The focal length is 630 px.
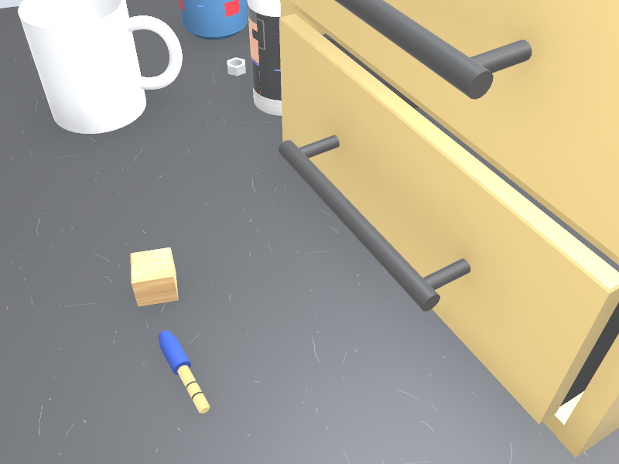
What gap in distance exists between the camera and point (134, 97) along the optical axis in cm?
51.2

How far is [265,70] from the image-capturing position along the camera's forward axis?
0.502 metres

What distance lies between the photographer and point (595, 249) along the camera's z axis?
40.1cm

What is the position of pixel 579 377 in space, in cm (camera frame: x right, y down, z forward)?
(13.1, 7.0, 30.8)

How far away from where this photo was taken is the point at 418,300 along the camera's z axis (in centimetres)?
30.4

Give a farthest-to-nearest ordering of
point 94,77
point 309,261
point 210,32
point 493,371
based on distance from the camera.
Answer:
point 210,32 → point 94,77 → point 309,261 → point 493,371

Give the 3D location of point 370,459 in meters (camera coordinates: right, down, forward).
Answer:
(0.030, 0.114, 0.319)

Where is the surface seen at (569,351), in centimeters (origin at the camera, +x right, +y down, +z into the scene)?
(11.3, 5.2, 27.7)

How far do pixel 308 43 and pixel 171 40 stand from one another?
158mm

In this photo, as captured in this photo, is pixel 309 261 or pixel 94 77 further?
pixel 94 77

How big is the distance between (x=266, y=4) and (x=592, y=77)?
0.982 feet

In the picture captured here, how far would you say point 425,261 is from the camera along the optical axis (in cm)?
35.5

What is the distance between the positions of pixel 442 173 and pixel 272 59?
230 mm

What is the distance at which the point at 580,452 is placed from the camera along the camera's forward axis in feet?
1.041

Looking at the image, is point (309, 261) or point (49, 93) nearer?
point (309, 261)

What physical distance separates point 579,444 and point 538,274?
10.0 cm

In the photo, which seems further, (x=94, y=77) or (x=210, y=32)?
(x=210, y=32)

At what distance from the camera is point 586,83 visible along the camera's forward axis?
8.57 inches

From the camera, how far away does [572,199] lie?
0.795 feet

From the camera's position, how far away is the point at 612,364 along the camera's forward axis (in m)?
0.273

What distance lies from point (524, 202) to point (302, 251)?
0.569 ft

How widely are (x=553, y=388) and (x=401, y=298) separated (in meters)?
0.116

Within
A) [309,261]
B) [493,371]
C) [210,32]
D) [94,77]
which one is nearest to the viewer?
[493,371]
